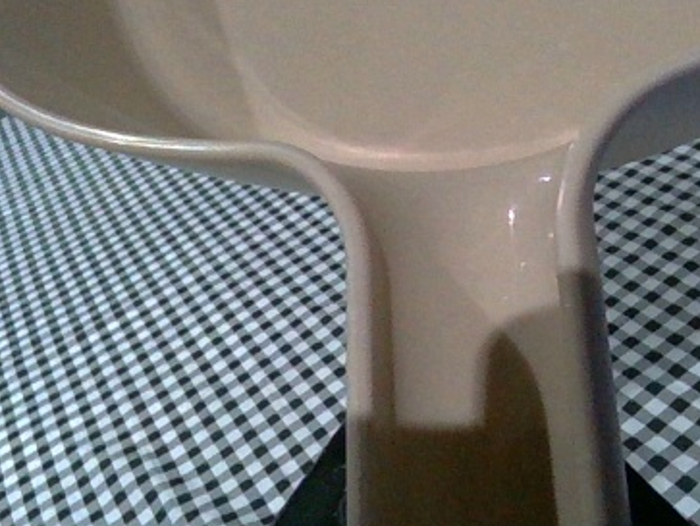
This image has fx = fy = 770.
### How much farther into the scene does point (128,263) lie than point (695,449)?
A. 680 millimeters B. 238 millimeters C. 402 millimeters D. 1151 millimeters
C.

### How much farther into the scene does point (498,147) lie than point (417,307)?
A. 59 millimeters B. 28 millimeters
A.

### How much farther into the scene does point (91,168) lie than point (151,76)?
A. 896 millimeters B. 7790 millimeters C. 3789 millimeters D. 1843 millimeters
A.

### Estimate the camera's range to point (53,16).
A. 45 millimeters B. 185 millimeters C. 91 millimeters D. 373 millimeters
B.

